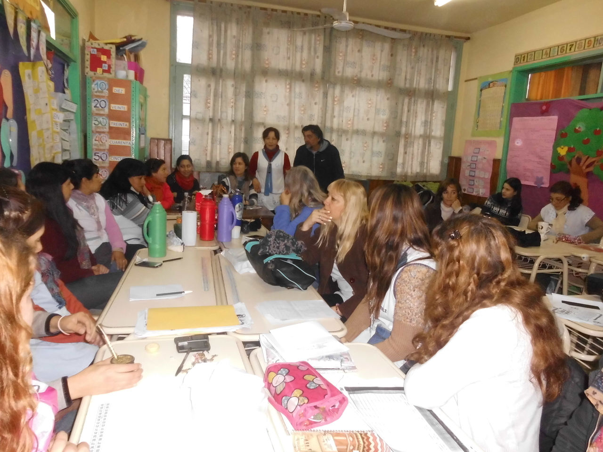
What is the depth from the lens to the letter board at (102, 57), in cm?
480.5
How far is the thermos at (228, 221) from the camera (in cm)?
303.9
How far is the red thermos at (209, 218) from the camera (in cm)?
321.6
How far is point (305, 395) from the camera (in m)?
1.186
